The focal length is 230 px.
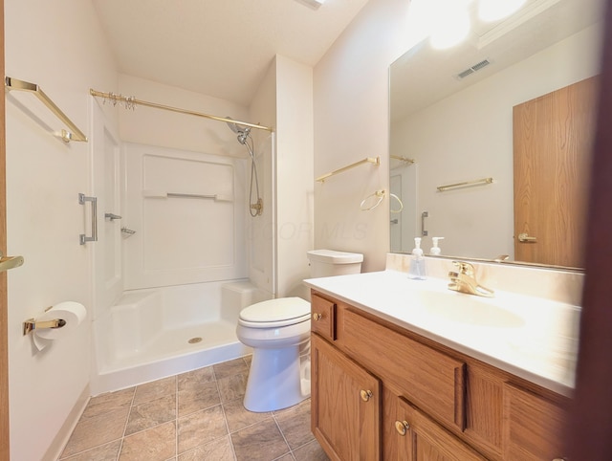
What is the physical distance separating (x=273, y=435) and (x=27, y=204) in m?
1.35

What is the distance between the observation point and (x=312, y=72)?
73.5 inches

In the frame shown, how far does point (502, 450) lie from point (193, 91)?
9.48 ft

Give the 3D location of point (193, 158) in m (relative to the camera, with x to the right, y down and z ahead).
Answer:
(-1.10, -0.71, 2.21)

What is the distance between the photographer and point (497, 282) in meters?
0.77

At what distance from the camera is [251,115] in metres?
2.38

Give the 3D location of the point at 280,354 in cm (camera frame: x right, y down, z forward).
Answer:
(-14, 68, 123)

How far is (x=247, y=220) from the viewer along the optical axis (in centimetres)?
246

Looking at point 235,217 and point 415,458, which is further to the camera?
point 235,217

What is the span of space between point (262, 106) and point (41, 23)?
1.38 m

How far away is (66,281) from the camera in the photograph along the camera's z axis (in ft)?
3.42

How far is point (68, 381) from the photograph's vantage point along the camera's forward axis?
3.43ft

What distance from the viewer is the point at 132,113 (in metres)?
1.98

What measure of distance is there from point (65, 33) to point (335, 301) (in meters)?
1.72

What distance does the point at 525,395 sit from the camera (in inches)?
13.6

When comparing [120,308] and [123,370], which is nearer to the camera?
[123,370]

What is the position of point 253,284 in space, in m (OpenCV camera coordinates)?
(-0.52, 0.54, 2.25)

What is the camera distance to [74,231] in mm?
1121

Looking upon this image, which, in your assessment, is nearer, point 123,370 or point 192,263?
point 123,370

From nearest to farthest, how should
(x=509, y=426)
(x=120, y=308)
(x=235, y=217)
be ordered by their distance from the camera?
(x=509, y=426) → (x=120, y=308) → (x=235, y=217)

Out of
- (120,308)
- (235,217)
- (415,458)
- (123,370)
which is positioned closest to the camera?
(415,458)

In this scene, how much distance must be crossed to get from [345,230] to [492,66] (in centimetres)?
100

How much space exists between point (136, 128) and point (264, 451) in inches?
99.0
